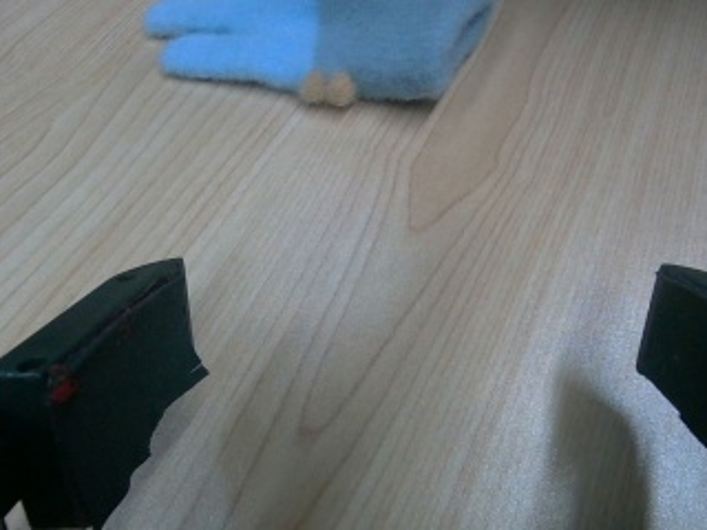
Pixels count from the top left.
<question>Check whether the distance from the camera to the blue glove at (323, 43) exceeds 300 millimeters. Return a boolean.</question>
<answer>False</answer>
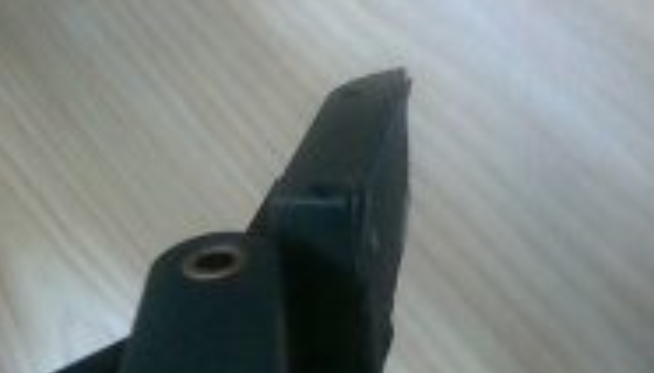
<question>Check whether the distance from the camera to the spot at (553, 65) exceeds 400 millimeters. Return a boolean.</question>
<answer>False</answer>
